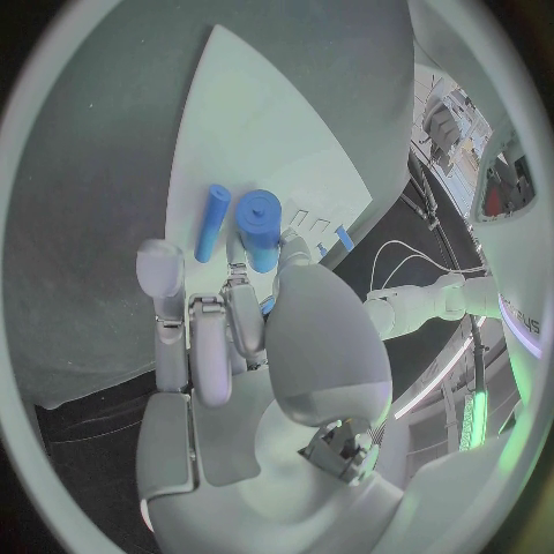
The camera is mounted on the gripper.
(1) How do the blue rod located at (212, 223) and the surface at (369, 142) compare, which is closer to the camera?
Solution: the blue rod located at (212, 223)
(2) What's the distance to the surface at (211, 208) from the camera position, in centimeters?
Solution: 8.6 cm
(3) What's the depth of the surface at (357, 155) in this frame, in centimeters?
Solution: 14.8 cm
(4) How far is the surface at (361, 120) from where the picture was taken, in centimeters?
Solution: 10.9 cm
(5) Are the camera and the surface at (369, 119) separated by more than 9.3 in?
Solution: no
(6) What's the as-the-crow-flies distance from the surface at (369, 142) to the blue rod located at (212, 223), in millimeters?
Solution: 197 mm
